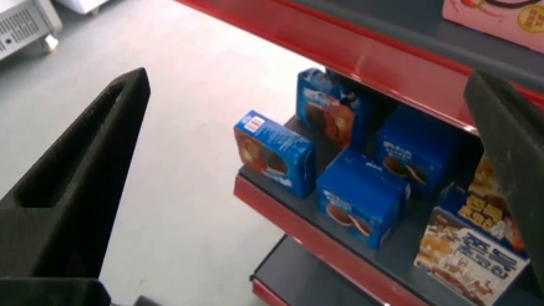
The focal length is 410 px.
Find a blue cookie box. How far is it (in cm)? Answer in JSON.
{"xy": [417, 138], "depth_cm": 62.4}
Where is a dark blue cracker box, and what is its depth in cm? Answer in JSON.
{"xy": [276, 152], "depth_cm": 62.7}
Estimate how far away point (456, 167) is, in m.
0.64
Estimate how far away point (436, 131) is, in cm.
62.5
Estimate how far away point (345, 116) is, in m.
0.67
